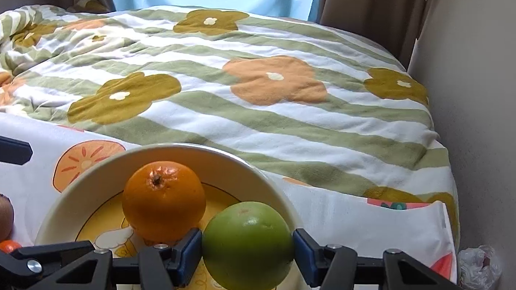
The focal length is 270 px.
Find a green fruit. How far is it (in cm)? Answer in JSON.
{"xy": [248, 252], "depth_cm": 12.0}
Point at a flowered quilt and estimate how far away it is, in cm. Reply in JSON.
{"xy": [318, 106], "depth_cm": 64.0}
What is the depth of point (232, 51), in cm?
79.3
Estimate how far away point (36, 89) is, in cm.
67.9
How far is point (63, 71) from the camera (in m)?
0.738
